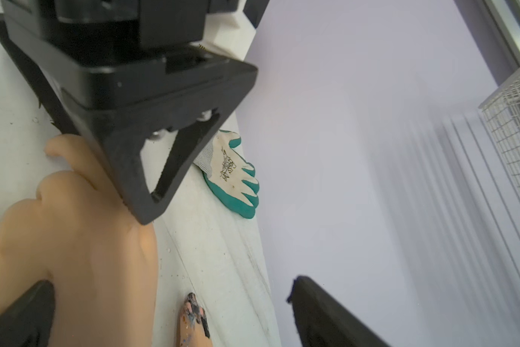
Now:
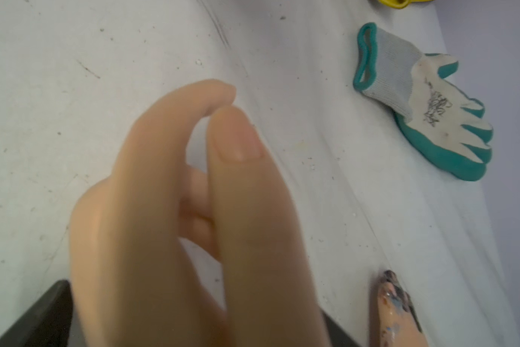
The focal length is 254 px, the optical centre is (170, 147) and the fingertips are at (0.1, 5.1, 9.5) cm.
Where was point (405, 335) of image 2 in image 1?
[195, 343]
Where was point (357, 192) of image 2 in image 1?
[173, 232]
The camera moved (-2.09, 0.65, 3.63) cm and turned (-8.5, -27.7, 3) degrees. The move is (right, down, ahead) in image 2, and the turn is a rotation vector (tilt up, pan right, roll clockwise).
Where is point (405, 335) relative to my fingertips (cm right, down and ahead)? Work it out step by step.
Same point in image 1: (195, 343)
Lens distortion: small
Without the rotation = (195, 343) rotated by (8.5, 27.7, -3) degrees = (337, 313)
Disparity in x = 337 - 405 = -68 px
Pixels from centre = 337 - 170 = 167 px
Depth = (focal length * move right - pixels from centre * move ahead) / disparity = (254 * (-2.09) - 167 * 3.63) / (-68) = (-530.86 - 606.21) / (-68) = -1137.07 / (-68) = 16.7 cm
Right of the camera ≈ 15.5 cm
Down from the camera ≈ 11.5 cm
Offset = (right, down, depth) - fingertips = (15.5, 11.5, 16.7) - (0.1, 5.1, 9.5) = (15.4, 6.4, 7.2) cm
Between the fingers? no
